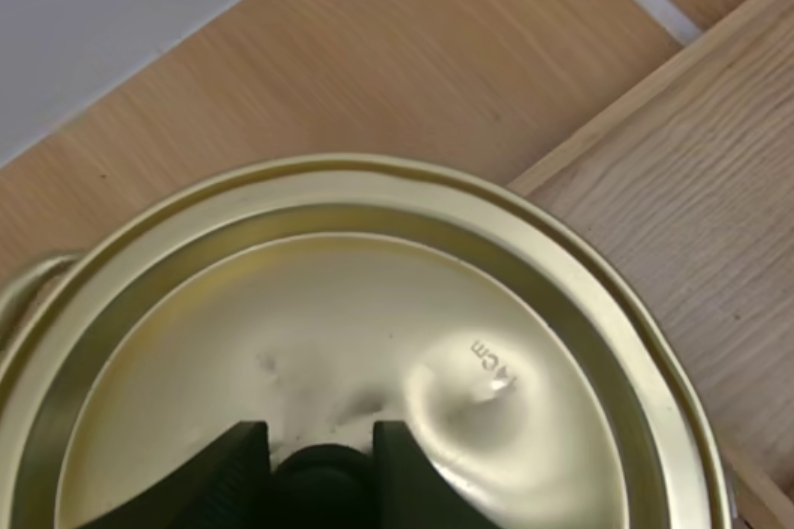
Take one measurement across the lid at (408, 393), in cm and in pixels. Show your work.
True span ≈ 16.9 cm
Edges: (13, 344), (709, 431)
Span in the image = √((709 - 13)² + (431 - 344)²) = 701 px
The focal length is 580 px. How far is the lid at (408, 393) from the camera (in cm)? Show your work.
Depth = focal length × true span / span in the image = 580 × 16.9 / 701 = 14.0 cm
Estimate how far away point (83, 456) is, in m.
0.14
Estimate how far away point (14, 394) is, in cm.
13.4
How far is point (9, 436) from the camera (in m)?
0.13
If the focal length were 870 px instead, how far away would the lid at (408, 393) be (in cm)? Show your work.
Depth = focal length × true span / span in the image = 870 × 16.9 / 701 = 21.0 cm
